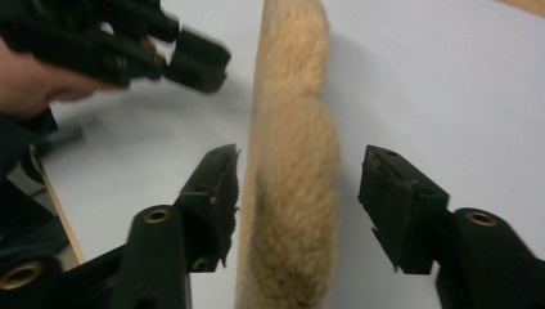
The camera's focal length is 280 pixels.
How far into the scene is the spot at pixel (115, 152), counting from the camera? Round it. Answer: 27 cm
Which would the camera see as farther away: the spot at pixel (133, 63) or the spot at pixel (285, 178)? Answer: The spot at pixel (133, 63)
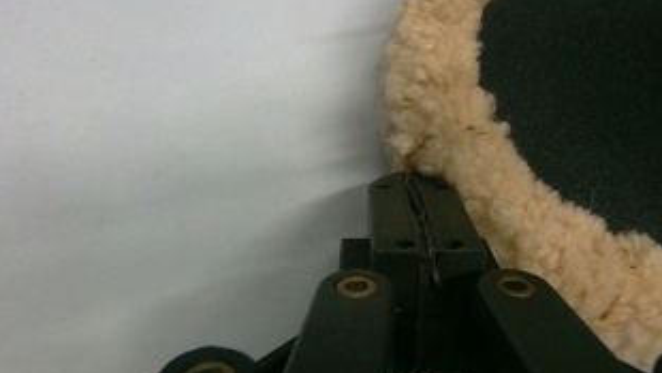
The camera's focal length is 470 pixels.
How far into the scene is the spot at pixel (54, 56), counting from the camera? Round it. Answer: 12 cm
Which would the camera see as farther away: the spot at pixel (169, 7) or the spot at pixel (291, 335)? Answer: The spot at pixel (169, 7)
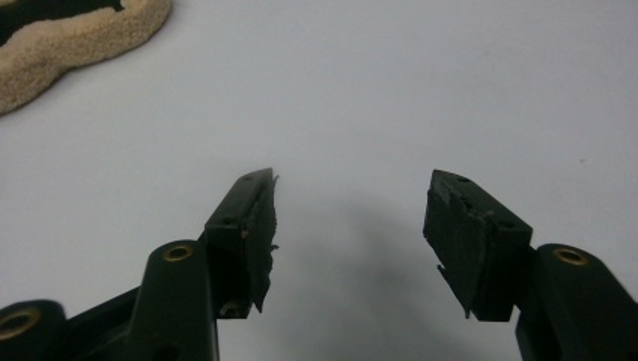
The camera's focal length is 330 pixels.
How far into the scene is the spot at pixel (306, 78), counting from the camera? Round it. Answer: 23 cm
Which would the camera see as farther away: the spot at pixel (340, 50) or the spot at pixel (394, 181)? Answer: The spot at pixel (340, 50)
